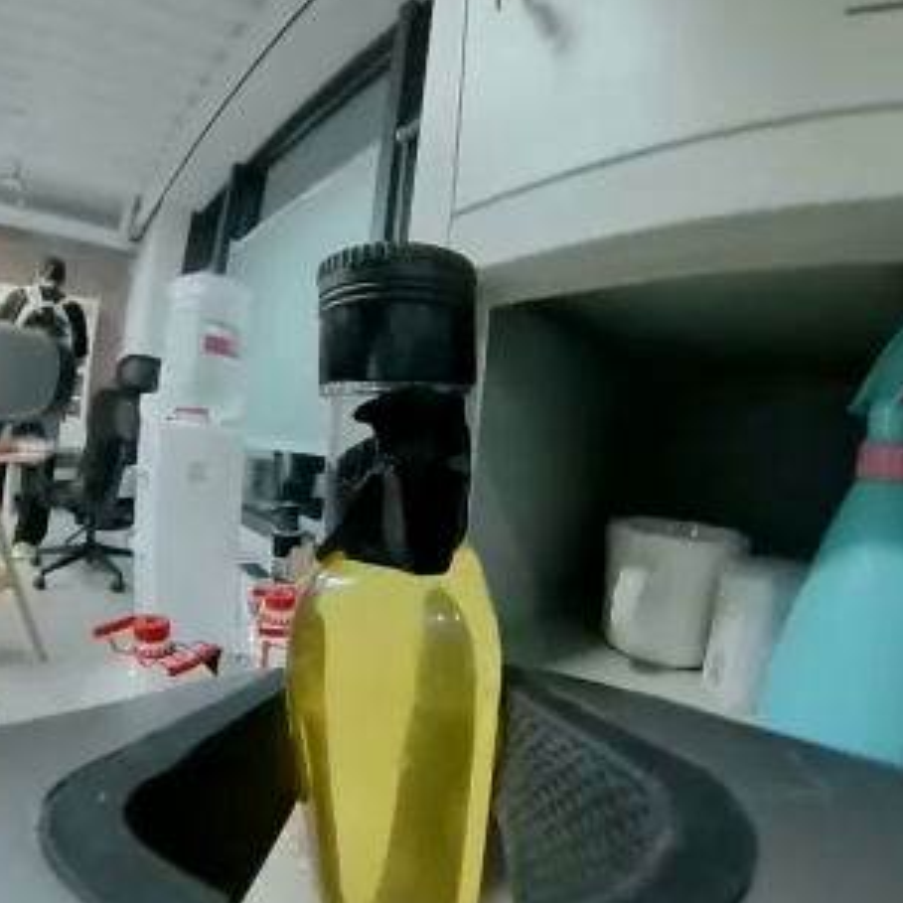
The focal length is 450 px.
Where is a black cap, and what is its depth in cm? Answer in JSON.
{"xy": [394, 302], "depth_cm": 8.5}
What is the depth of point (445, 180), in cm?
20.7
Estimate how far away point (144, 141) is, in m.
2.69
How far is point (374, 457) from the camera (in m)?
0.09
